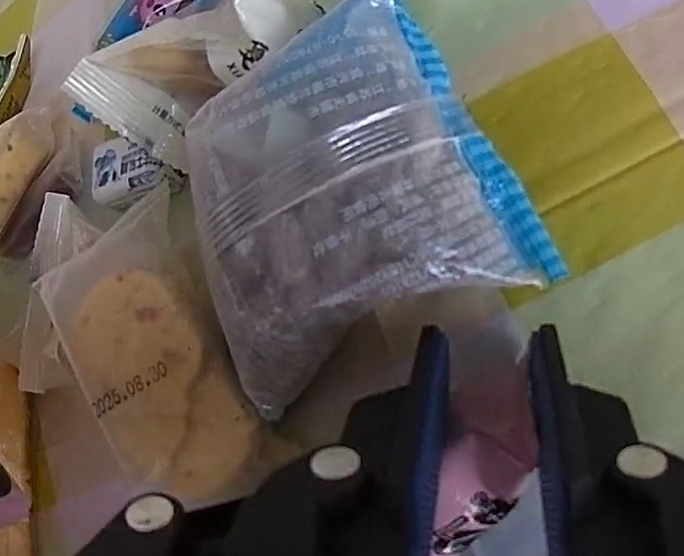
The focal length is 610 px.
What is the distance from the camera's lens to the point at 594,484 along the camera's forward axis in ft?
0.238

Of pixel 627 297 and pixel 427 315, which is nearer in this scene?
pixel 627 297

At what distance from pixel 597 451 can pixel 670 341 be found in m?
0.056

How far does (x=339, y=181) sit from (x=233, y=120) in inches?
1.13

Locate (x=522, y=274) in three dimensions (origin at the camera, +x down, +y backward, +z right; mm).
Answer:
(-1, -122, 37)

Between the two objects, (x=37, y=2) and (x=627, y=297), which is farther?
(x=37, y=2)

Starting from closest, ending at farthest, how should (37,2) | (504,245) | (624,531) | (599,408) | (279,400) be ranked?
(624,531) → (599,408) → (504,245) → (279,400) → (37,2)

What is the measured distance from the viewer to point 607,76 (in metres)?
0.140

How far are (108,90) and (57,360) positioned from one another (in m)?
0.088

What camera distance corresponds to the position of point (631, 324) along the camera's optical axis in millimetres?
125

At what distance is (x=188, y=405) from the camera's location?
145 millimetres

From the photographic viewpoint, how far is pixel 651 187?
12.9 cm

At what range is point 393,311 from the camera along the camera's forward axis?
151mm

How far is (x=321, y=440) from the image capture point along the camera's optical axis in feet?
0.499

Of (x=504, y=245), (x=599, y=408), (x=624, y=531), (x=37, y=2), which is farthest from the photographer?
(x=37, y=2)

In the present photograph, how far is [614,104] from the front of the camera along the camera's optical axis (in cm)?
13.7

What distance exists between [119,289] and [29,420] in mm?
95

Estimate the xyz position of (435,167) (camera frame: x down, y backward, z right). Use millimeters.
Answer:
(-23, -123, 19)

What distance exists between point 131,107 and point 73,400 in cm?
10.5

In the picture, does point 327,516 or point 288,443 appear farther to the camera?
point 288,443

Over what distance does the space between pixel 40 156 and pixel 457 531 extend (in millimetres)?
198

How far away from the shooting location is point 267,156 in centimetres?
12.5

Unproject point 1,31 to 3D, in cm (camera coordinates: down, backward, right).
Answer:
(-13.2, -30.2, -21.1)
